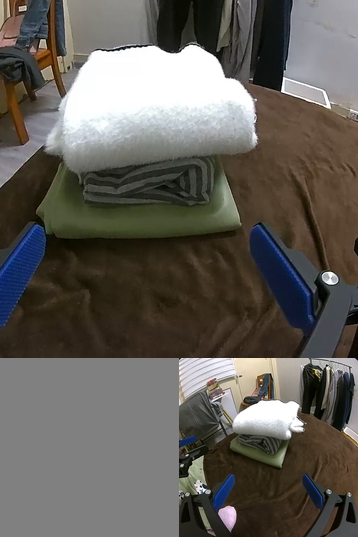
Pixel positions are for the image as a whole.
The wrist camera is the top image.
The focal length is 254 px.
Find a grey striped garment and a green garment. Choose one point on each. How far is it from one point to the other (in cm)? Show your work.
Grey striped garment: pixel (146, 186), depth ≈ 35.0 cm
Green garment: pixel (142, 221), depth ≈ 34.8 cm
Difference in the image plane ≈ 5.1 cm
Depth difference = 35.0 − 34.8 = 0.2 cm
Distance = √(difference in the image plane² + depth difference²) = √(5.1² + 0.2²) = 5.1 cm
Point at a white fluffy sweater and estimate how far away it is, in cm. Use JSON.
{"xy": [154, 106], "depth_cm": 30.7}
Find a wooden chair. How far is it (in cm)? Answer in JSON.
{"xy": [12, 110], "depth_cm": 108.6}
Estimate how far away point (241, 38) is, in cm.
91.9
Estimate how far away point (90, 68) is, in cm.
38.7
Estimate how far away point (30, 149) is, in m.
1.187
